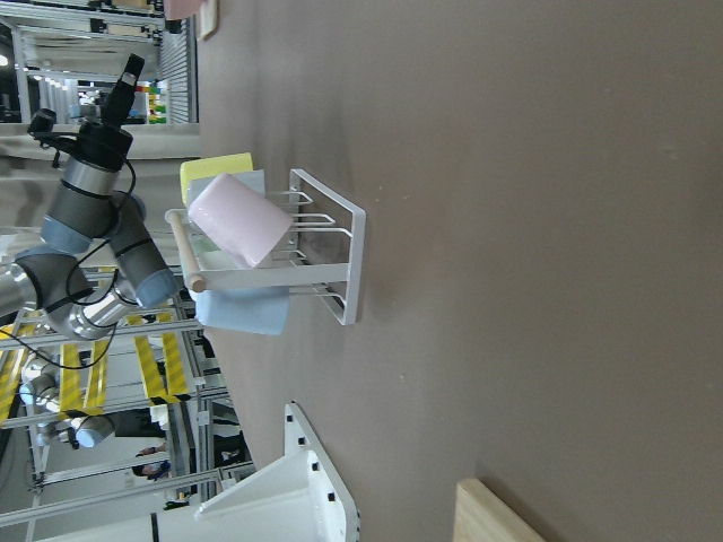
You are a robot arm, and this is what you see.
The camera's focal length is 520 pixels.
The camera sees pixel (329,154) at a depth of 61.4 cm.
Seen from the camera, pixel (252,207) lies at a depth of 49.9 cm.
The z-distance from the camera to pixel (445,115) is 39.0 cm.
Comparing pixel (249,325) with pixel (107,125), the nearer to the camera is pixel (249,325).
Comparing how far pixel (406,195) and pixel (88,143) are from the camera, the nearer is pixel (406,195).
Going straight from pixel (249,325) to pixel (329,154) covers 22.2 cm.
